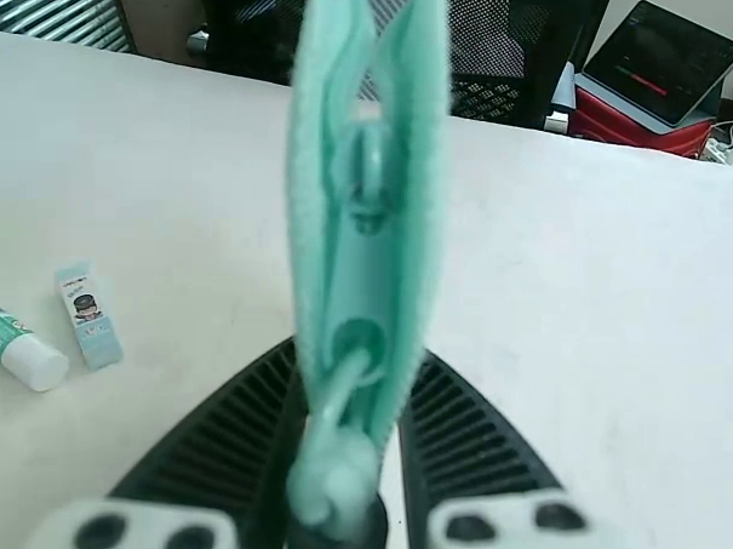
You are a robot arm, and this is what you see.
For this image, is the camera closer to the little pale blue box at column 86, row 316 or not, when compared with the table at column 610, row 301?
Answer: yes
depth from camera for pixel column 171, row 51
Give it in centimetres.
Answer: about 126.1 centimetres
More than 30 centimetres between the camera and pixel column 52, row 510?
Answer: no
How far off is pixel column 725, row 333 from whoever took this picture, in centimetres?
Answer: about 32.7 centimetres
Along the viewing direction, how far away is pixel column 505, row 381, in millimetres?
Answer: about 287 millimetres
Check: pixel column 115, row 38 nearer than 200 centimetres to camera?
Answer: yes
